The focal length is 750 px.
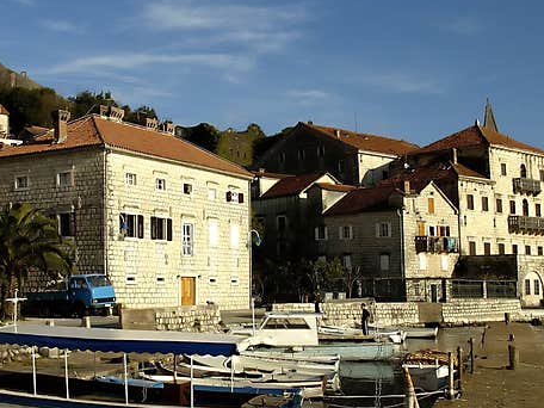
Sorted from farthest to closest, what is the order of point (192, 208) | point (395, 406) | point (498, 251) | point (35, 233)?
point (498, 251), point (192, 208), point (35, 233), point (395, 406)

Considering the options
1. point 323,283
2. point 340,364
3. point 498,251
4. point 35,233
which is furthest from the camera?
point 498,251

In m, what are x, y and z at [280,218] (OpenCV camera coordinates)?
(0.64, 1.19, 58.82)

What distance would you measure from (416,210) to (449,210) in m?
4.81

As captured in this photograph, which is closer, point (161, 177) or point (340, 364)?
point (340, 364)

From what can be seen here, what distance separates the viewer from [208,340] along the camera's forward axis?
675 inches

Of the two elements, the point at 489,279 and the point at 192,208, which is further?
the point at 489,279

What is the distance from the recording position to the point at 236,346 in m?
17.0

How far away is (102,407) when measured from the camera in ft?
50.6

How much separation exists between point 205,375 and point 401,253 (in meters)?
33.8

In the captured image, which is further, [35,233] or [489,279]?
[489,279]

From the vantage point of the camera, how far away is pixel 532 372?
825 inches

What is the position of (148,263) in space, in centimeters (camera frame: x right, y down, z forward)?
(-637, 305, 3815)

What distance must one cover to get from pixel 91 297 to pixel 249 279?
51.5ft

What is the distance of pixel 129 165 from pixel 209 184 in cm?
676

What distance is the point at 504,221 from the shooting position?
6564cm

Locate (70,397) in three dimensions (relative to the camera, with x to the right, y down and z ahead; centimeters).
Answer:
(-489, 473, 1762)

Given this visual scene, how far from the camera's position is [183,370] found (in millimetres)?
22192

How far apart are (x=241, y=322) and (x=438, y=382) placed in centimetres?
1513

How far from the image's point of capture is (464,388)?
18.1 m

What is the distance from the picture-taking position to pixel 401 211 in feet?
179

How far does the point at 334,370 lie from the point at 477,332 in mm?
25408

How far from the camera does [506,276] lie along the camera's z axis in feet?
192
